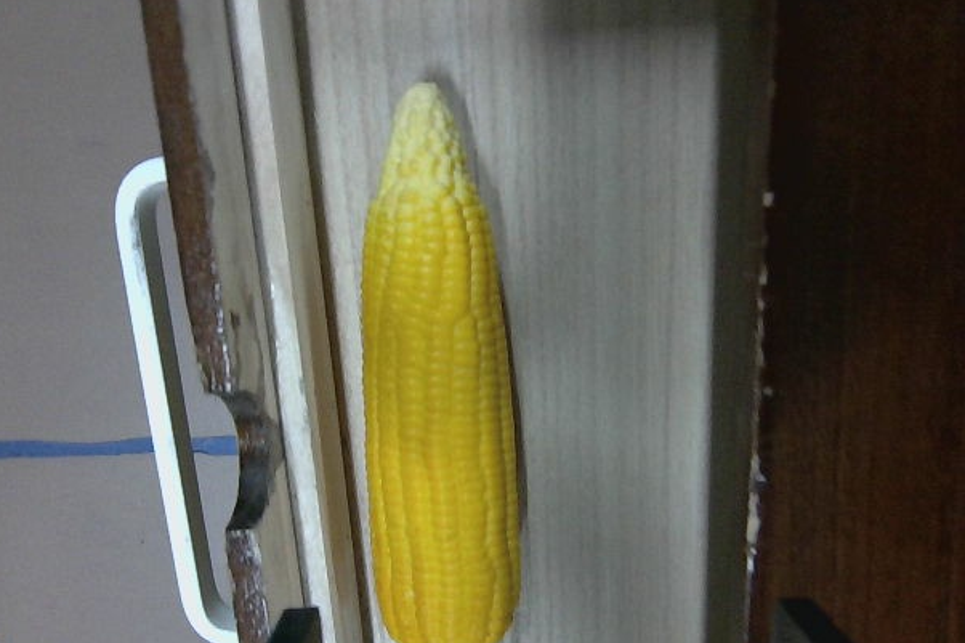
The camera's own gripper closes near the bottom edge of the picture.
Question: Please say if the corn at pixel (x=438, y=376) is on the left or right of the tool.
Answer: left

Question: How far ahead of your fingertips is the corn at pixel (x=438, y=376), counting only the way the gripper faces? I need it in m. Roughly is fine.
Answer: 0.05 m

